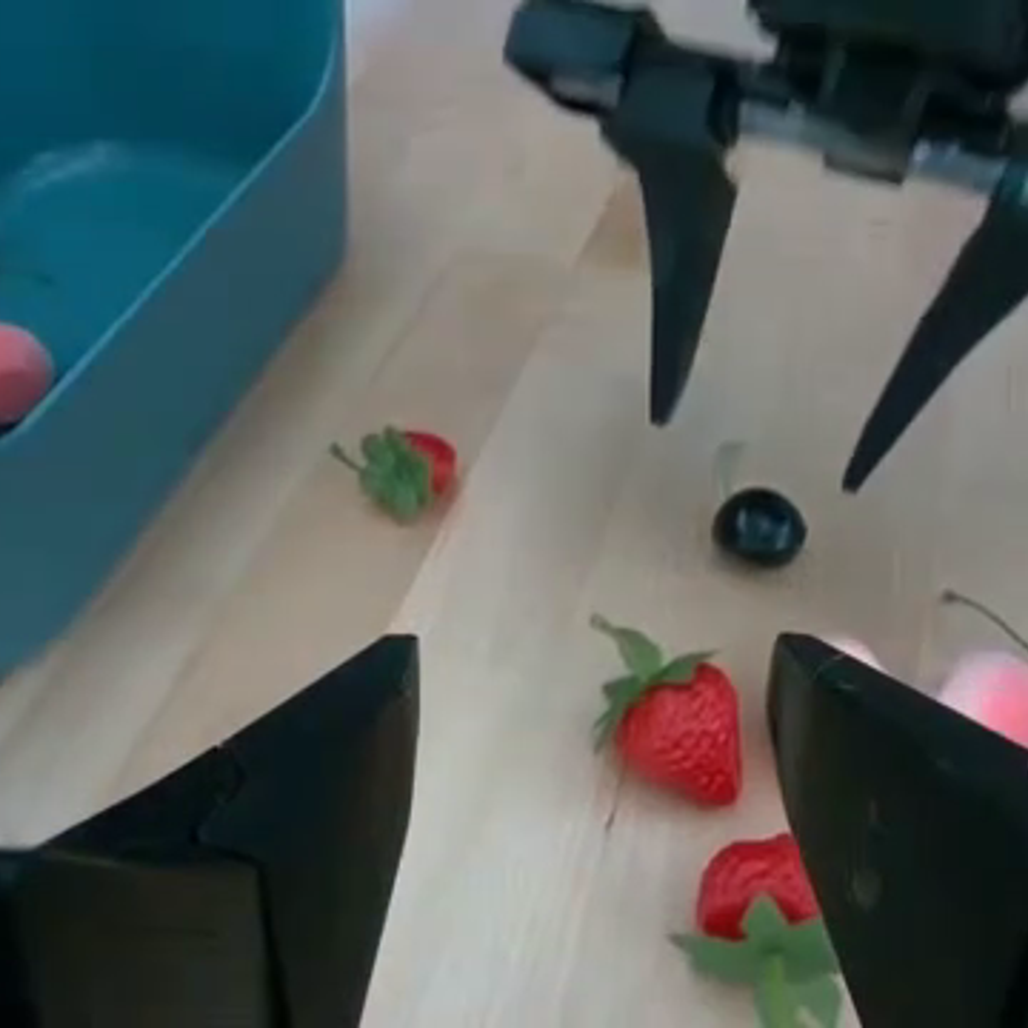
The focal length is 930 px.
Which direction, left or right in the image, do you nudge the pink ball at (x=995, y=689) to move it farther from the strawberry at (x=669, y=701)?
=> right
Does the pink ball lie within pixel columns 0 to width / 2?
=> no
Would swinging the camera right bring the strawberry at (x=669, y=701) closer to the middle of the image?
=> yes
